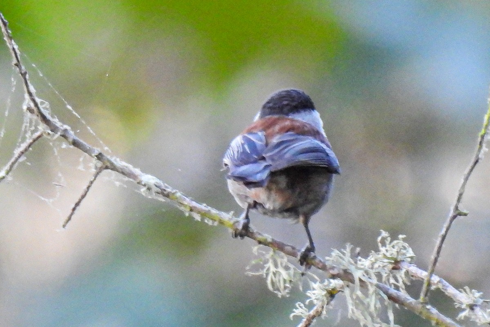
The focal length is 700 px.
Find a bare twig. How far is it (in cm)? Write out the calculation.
Position in the image: (83, 194)
Opposite edges: (63, 227), (102, 165)
Apparent size = sqrt((102 - 63)^2 + (227 - 165)^2) = 73 px
True size: about 2.6 cm
Distance = focal length * true size / apparent size = 700 * 2.6 / 73 = 24.9 cm
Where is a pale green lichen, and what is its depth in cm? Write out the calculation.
Position in the image: (275, 271)
Opposite edges: (252, 250), (300, 289)
Apparent size = sqrt((300 - 252)^2 + (289 - 250)^2) = 62 px
True size: about 2.4 cm
Distance = focal length * true size / apparent size = 700 * 2.4 / 62 = 27.1 cm
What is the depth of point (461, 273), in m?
0.349
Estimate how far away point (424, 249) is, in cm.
35.4
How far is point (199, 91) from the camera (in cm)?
37.1
